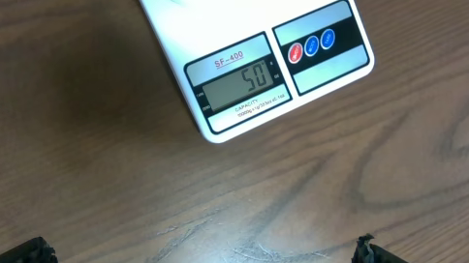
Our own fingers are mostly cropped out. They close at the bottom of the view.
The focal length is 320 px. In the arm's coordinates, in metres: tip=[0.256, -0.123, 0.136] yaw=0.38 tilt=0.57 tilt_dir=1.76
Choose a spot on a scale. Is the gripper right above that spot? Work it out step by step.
Scale: at (263, 36)
Going straight down, the gripper lands at: (182, 214)
Offset right in the image ≈ 0.056 m
Offset up in the image ≈ 0.132 m
Image right, in the arm's axes = (cos(yaw), sin(yaw)) = (cos(0.38), sin(0.38)) = (0.929, 0.371)
Image up, in the arm's axes = (-sin(yaw), cos(yaw)) = (-0.371, 0.929)
Move = offset right × image right + offset up × image up = 0.056 × (0.929, 0.371) + 0.132 × (-0.371, 0.929) = (0.003, 0.143) m
Target = tip + move = (0.256, -0.123) + (0.003, 0.143) = (0.259, 0.020) m
Distance to move = √(0.003² + 0.143²) = 0.143 m
Lined up (within 0.02 m)? 0.143 ≥ 0.02, so no
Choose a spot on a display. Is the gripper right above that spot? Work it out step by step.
Display: at (247, 81)
Going straight down, the gripper lands at: (182, 214)
Offset right in the image ≈ 0.045 m
Offset up in the image ≈ 0.098 m
Image right, in the arm's axes = (cos(yaw), sin(yaw)) = (cos(0.38), sin(0.38)) = (0.929, 0.371)
Image up, in the arm's axes = (-sin(yaw), cos(yaw)) = (-0.371, 0.929)
Move = offset right × image right + offset up × image up = 0.045 × (0.929, 0.371) + 0.098 × (-0.371, 0.929) = (0.005, 0.108) m
Target = tip + move = (0.256, -0.123) + (0.005, 0.108) = (0.261, -0.015) m
Distance to move = √(0.005² + 0.108²) = 0.108 m
Lined up (within 0.02 m)? 0.108 ≥ 0.02, so no
